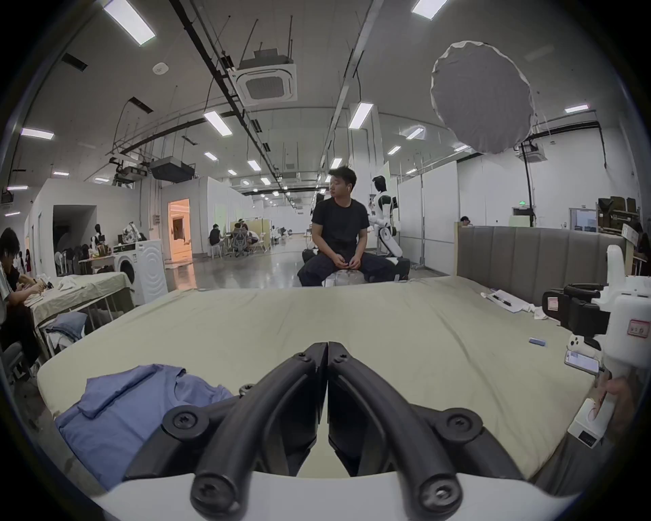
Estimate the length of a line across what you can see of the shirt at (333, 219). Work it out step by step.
Real size: about 42.9 cm
Opposite edges: (314, 209), (358, 233)
Apparent size = sqrt((358 - 314)^2 + (233 - 209)^2) = 50 px
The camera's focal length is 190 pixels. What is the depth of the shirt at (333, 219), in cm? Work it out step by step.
Distance from the camera = focal length * real size / apparent size = 190 * 42.9 / 50 = 163.0 cm
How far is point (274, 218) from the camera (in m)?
6.963
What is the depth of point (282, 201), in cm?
730.2
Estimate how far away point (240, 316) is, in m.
0.713
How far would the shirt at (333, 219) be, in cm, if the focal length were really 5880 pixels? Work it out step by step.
Distance from the camera = focal length * real size / apparent size = 5880 * 42.9 / 50 = 5045.0 cm
